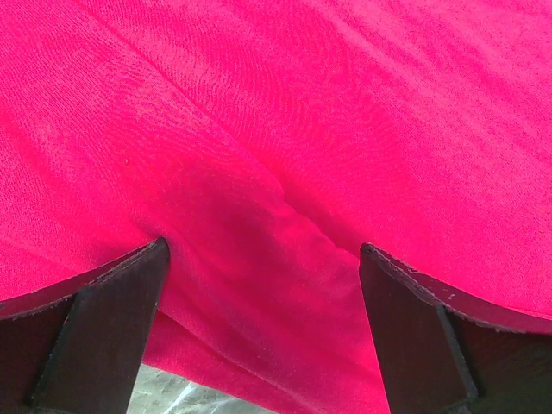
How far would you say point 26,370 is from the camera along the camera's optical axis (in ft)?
0.219

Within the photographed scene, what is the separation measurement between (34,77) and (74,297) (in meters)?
0.096

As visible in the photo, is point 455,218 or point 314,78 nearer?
point 314,78

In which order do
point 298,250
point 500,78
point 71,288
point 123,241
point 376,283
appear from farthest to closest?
point 500,78 → point 298,250 → point 123,241 → point 376,283 → point 71,288

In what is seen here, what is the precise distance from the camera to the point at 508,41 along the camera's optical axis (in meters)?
0.189

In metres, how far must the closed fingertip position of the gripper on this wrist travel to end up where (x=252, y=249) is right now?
0.015

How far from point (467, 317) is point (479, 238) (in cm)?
15.9

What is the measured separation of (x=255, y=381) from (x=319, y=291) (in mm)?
57

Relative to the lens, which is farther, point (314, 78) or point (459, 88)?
point (459, 88)

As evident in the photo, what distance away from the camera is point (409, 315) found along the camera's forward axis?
0.093 meters

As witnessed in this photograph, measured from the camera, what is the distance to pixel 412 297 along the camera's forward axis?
3.57 inches

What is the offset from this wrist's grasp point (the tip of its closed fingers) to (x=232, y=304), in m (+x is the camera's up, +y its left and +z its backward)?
(-0.028, 0.015, -0.015)

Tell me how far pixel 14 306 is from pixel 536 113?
26.4 centimetres

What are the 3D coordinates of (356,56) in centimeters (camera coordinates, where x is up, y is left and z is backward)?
(7.5, -4.0, -16.4)

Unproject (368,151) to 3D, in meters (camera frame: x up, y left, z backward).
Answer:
(0.030, -0.048, -0.173)

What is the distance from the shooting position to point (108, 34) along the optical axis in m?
0.135

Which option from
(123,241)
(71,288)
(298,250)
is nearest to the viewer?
(71,288)

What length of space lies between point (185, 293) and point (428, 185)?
141mm

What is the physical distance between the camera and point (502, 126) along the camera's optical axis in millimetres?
197

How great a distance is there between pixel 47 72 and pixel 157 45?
1.73 inches

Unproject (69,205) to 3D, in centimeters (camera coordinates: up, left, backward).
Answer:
(0.1, 8.4, -13.8)

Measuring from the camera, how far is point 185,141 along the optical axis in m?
0.144

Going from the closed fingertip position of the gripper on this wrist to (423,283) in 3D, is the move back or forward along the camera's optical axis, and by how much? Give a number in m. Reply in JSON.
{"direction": "back", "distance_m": 0.053}

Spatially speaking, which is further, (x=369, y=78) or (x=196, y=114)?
(x=369, y=78)

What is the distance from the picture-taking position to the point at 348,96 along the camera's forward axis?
166 mm

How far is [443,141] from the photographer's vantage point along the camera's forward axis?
7.36 inches

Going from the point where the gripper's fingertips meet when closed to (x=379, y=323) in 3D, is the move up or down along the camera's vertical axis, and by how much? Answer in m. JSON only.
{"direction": "down", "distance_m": 0.023}
